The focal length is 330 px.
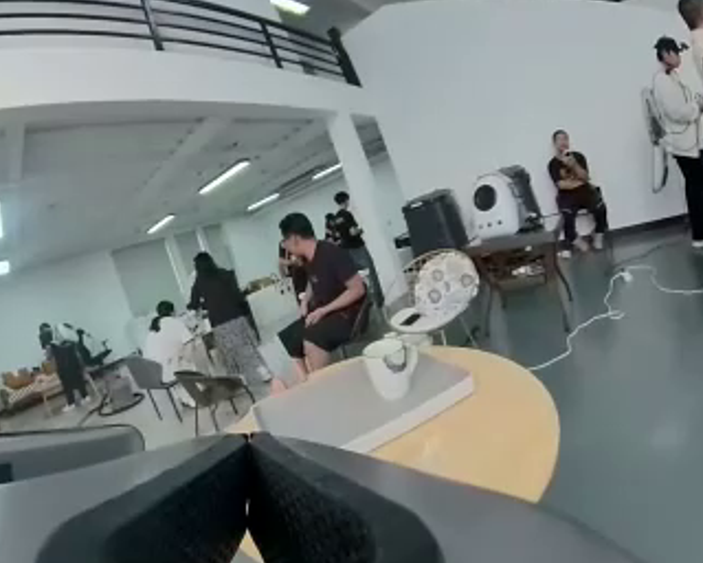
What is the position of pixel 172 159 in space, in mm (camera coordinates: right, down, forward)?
(-1979, -1428, 3264)

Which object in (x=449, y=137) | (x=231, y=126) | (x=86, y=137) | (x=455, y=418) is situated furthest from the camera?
(x=449, y=137)

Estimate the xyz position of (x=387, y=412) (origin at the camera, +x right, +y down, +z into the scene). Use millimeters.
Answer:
(68, 222, 567)

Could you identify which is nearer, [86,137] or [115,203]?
[86,137]

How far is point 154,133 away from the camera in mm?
2618

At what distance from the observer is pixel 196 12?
245.9cm

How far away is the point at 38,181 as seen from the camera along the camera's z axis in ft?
7.15

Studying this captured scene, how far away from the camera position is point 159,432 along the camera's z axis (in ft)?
8.35

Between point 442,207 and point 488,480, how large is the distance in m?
3.58

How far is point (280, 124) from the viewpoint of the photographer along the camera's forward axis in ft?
13.16

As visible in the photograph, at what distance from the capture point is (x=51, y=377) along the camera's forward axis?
353.4cm

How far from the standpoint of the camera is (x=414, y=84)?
4138 mm

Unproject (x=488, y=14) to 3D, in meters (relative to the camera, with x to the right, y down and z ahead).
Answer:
(1.838, -3.086, 3.410)

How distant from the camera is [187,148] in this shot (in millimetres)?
3164

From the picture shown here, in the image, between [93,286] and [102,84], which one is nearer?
[102,84]

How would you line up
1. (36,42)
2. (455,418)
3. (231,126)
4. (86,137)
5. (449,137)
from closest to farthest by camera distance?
(455,418) < (36,42) < (86,137) < (231,126) < (449,137)

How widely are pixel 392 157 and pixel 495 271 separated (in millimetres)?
2557

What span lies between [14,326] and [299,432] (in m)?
5.91

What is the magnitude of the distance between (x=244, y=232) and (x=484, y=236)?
5.28 m

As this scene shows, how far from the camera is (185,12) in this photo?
234.9cm

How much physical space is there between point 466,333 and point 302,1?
22.281ft

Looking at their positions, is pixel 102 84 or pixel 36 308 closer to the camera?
pixel 102 84

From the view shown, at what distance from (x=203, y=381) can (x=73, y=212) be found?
3091 millimetres
